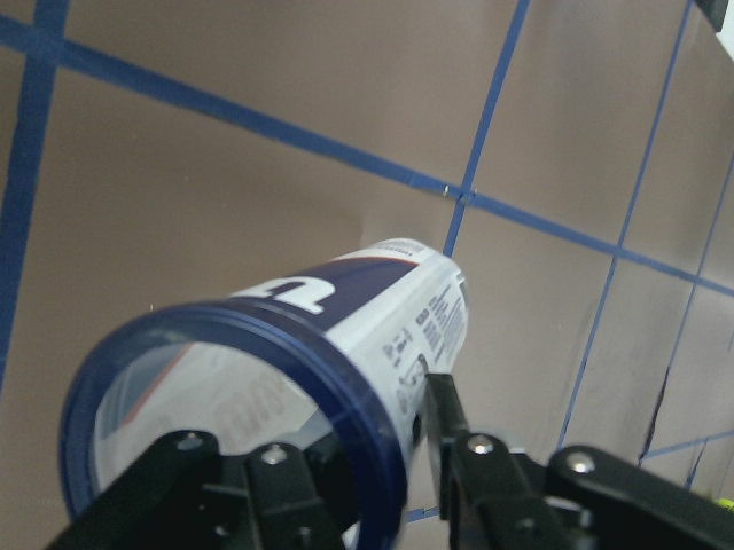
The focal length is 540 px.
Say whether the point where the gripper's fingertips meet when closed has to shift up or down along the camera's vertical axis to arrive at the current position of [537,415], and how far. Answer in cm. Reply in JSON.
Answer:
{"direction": "down", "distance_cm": 9.4}

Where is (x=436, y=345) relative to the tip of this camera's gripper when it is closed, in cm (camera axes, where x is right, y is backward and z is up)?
(0.9, -2.4, 1.4)

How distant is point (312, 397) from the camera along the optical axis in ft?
0.387

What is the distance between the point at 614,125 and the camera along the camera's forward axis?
0.458 meters

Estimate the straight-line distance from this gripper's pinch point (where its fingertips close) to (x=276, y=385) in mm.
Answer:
55

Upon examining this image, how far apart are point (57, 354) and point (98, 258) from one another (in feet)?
0.142

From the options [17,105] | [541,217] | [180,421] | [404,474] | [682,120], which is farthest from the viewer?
[682,120]

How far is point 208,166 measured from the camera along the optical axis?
243mm

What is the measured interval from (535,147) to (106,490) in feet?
1.200

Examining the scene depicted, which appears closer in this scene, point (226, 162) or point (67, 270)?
point (67, 270)

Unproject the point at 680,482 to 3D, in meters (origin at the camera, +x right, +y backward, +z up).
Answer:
(0.494, -0.867, -0.342)

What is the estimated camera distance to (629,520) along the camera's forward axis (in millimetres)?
98

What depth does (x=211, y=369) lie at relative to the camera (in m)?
0.169

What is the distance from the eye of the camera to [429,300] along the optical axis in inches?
7.84

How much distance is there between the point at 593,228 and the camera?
0.479 m

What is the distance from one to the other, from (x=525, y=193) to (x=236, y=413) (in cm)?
29.4

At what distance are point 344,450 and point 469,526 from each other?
0.096 ft

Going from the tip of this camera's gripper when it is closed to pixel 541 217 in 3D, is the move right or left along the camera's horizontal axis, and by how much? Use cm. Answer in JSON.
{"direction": "right", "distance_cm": 11.9}

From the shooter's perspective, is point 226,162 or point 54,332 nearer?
point 54,332

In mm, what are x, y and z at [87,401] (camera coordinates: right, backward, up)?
(-74, -137, -33)

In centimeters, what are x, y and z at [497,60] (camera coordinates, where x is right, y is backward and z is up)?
(7.8, -34.5, 13.7)

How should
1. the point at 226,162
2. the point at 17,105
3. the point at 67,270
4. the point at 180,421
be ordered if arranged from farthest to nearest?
the point at 226,162 → the point at 67,270 → the point at 17,105 → the point at 180,421

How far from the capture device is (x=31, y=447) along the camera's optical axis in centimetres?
22.5

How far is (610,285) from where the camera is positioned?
528 mm

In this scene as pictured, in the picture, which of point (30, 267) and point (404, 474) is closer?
point (404, 474)

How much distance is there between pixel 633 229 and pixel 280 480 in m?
0.515
